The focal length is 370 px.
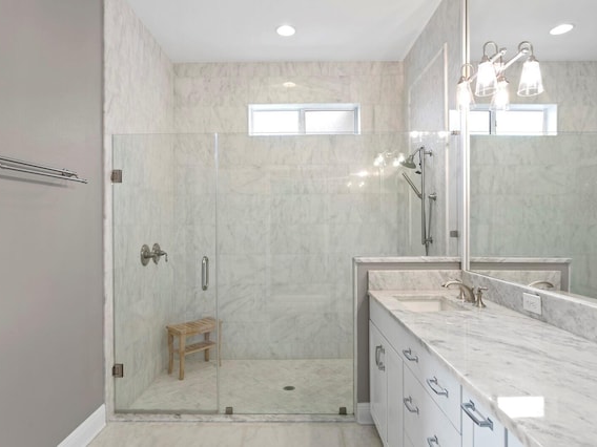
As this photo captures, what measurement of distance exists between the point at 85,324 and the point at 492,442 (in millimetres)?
2184

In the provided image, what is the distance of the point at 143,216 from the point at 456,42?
2406 millimetres

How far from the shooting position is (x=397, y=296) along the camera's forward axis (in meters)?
2.19

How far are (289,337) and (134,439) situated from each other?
1145mm

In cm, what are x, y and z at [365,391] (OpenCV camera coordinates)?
(43, 109, 239)

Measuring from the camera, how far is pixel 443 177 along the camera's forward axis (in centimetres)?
252

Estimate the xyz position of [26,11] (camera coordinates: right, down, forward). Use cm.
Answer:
(-125, -98, 173)

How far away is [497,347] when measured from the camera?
1232 mm

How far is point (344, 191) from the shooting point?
273 centimetres

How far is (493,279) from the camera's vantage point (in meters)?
1.96

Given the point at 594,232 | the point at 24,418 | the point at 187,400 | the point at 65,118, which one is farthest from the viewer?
the point at 187,400

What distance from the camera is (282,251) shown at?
2.76 m

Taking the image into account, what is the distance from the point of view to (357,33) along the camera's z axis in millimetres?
3116

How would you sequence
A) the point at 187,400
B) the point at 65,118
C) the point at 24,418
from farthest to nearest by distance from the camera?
the point at 187,400 → the point at 65,118 → the point at 24,418

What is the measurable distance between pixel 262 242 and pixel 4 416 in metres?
1.66

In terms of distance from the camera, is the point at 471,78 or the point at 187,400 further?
the point at 187,400

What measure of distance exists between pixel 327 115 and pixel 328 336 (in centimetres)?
232

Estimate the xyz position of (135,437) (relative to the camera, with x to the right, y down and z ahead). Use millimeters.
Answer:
(-991, 1297, 2260)

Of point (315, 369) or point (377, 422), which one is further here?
point (315, 369)

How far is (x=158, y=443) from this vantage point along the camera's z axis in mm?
2184

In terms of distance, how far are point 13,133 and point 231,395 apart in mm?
1974

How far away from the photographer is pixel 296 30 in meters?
3.09
